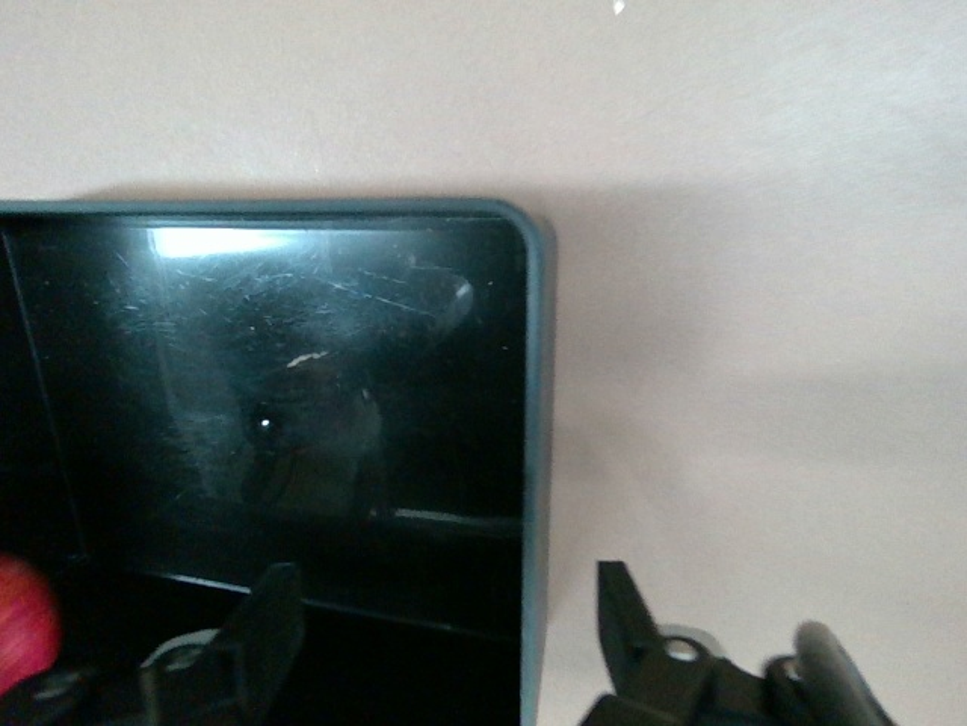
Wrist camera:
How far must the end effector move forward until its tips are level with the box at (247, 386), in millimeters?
Still 141 mm.
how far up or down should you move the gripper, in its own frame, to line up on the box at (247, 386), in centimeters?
Go 3.3 cm up.
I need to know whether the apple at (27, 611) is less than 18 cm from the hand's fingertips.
no
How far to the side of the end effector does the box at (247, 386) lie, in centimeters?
Around 11.1 cm to the left.
